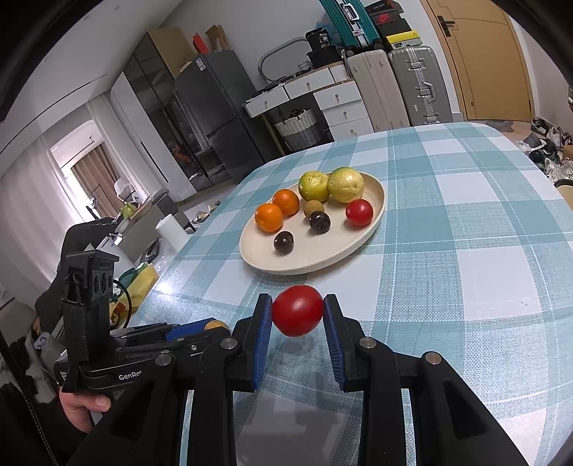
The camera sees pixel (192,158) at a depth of 273 centimeters.
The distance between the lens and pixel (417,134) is 39 centimeters.
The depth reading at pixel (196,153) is 262 centimeters.
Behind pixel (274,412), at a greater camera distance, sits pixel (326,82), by 126 centimeters.
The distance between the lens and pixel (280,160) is 63 centimeters.
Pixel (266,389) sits 16 centimeters from the camera.
